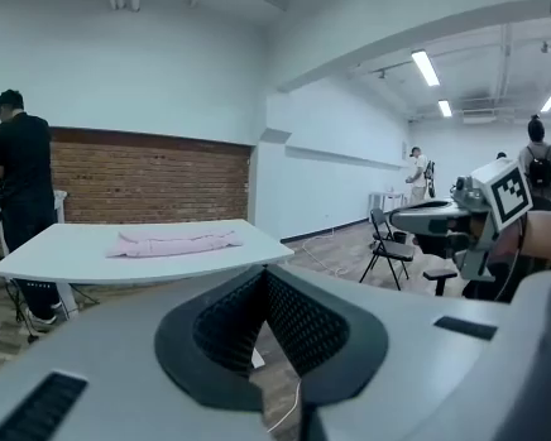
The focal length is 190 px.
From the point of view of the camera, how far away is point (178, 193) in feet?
6.36

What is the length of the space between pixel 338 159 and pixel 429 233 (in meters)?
3.54

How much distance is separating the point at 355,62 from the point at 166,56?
1.90 metres

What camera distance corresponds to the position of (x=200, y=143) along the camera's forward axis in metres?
1.93

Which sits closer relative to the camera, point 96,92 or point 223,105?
point 96,92

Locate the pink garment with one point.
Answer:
(175, 240)

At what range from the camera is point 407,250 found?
179.1 centimetres

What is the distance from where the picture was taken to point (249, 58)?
1.81 meters

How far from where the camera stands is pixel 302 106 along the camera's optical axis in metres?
2.52

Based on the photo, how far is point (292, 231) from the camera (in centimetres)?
312.0

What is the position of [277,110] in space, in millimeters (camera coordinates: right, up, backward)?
(36, 1298, -2013)

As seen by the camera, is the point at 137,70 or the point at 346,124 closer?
the point at 137,70

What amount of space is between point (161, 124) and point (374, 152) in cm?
434.9

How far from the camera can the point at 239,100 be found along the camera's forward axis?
1.92m

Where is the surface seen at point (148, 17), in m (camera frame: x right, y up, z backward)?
(-1.320, 2.017, -0.997)

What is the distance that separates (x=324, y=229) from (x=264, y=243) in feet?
9.14

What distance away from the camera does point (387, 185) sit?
16.331 feet

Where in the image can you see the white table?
(48, 253)

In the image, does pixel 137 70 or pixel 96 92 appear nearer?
pixel 96 92
